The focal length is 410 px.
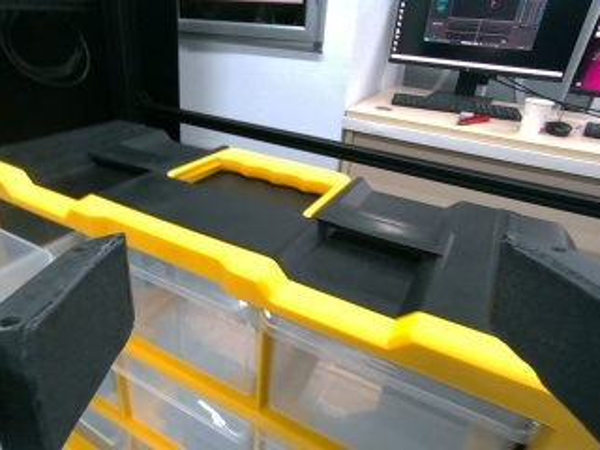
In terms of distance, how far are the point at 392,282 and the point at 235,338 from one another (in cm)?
9.0

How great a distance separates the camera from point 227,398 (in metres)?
0.239

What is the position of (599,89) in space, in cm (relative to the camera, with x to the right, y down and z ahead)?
(94.9, -43.3, 134.8)

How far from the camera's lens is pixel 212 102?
1.568 m

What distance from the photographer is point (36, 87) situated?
4.067 ft

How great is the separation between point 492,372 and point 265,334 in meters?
0.104

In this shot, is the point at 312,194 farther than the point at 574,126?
No

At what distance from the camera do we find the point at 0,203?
0.283 metres

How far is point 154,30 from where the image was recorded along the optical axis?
130.0 centimetres

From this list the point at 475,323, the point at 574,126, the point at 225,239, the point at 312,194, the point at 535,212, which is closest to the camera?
the point at 475,323

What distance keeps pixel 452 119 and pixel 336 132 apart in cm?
37.3

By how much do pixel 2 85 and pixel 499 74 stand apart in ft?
5.305

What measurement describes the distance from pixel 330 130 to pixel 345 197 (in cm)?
116.3

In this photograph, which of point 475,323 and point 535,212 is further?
point 535,212

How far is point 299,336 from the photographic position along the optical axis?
0.180 m

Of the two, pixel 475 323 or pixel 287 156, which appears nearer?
pixel 475 323

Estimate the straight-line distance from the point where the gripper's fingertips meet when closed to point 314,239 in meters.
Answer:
0.107

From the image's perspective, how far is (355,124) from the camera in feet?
4.406

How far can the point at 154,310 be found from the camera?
246 millimetres

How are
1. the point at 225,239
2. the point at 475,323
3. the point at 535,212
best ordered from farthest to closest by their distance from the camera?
the point at 535,212, the point at 225,239, the point at 475,323

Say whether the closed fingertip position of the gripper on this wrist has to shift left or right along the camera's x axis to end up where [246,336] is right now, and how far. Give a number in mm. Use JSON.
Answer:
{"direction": "left", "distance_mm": 30}

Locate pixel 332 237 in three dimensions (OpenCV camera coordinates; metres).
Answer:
(0.018, 0.007, 0.229)

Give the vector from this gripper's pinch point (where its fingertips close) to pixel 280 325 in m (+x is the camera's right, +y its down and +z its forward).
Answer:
(-0.011, 0.039, 0.071)

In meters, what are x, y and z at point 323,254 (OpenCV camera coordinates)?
(0.012, 0.015, 0.213)

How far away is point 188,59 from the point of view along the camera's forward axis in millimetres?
1548

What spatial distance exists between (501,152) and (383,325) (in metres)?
1.156

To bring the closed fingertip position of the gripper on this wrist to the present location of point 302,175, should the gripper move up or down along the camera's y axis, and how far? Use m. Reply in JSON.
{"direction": "up", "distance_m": 0.043}
